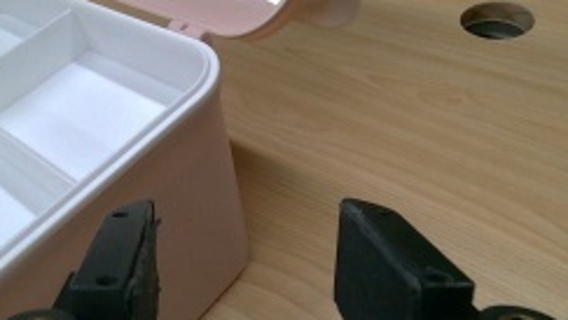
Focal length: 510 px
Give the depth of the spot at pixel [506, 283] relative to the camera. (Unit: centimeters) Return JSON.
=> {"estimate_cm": 26.8}
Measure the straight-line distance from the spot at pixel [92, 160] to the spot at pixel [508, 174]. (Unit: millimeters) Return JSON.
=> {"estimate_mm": 237}
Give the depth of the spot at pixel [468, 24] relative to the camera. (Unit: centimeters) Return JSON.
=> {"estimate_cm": 43.3}
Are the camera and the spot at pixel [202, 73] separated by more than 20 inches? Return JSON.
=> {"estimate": false}
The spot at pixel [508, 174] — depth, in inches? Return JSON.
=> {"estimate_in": 12.5}
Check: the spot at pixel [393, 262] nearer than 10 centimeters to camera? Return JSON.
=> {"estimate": true}
